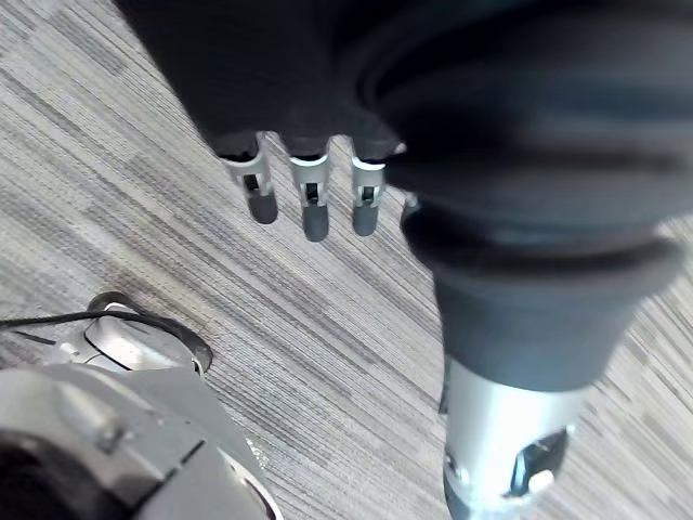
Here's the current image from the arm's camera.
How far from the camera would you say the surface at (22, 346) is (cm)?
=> The depth is 46.6 centimeters.
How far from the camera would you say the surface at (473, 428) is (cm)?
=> The depth is 9.3 centimeters.
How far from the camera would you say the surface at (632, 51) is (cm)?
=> The depth is 4.2 centimeters.
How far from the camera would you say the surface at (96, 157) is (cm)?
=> The depth is 49.8 centimeters.
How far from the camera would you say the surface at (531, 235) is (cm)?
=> The depth is 6.1 centimeters.
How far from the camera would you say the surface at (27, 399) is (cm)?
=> The depth is 12.0 centimeters.
